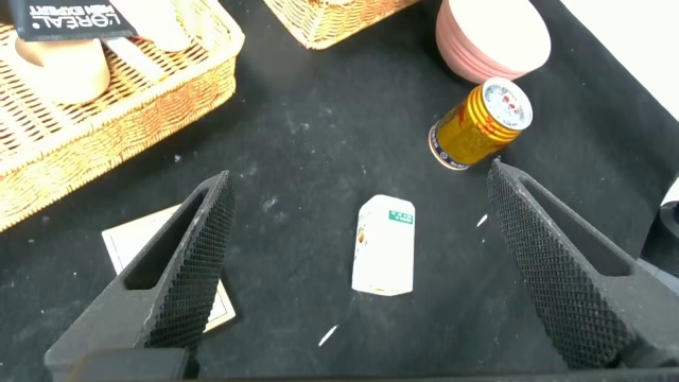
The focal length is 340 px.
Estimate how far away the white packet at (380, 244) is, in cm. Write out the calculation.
Physical span ~ 5.1 cm
Edges: (356, 243), (414, 246)
Span in pixels = sqrt((414 - 356)**2 + (246 - 243)**2) = 58 px
Distance from the camera = focal length * physical span / span in pixels = 340 * 5.1 / 58 = 29.9 cm
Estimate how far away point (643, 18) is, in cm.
57.9
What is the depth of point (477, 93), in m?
0.332
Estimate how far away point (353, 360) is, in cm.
28.4
